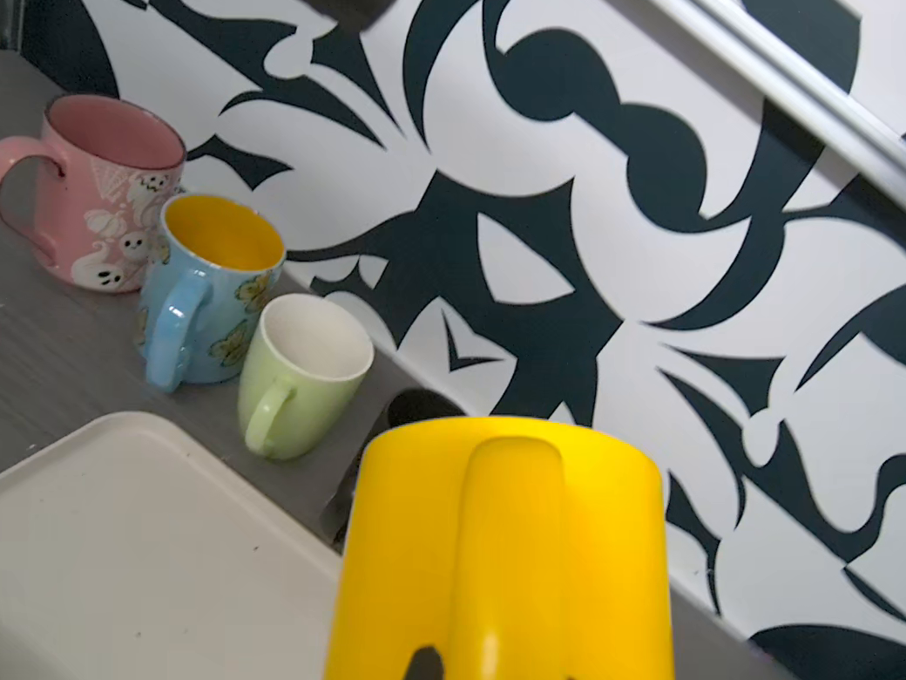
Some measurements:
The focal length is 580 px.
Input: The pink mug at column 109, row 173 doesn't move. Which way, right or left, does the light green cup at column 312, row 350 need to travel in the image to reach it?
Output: left
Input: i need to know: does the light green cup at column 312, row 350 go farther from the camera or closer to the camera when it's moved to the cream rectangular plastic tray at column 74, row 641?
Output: closer
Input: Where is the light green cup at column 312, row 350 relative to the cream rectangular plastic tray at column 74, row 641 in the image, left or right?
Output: right
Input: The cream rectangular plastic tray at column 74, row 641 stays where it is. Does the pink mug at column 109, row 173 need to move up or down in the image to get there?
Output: down
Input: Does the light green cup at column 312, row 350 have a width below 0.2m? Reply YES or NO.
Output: YES
